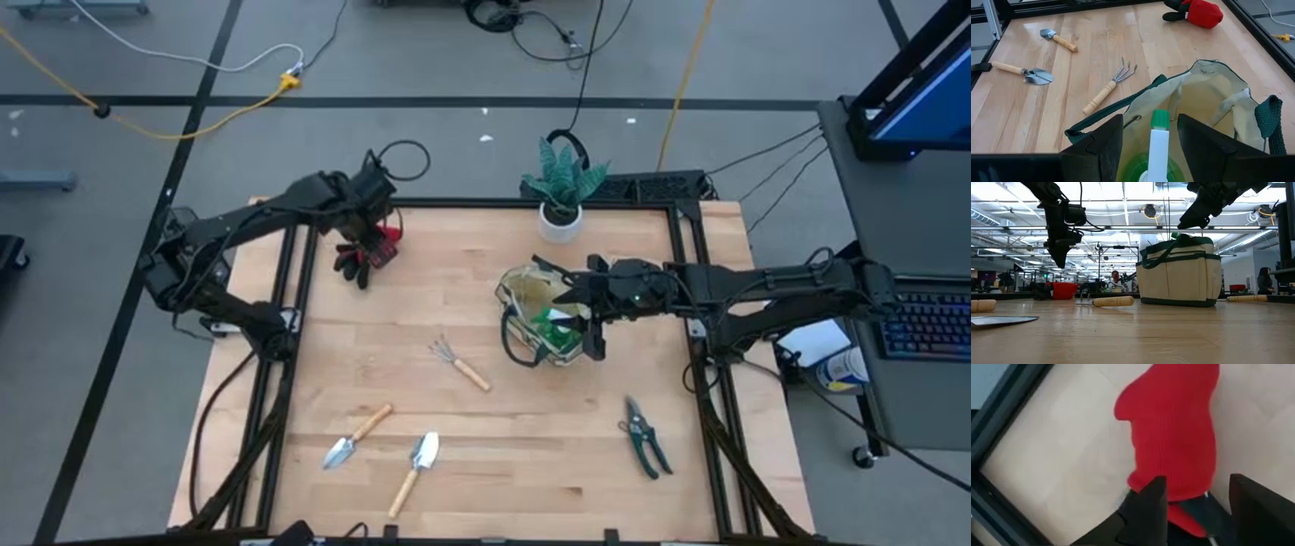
1. What translation of the gripper, in its own frame, lands the fingertips on the black frame rail located at (1019, 389)?
12.9 cm to the left, 1.4 cm up, 12.3 cm forward
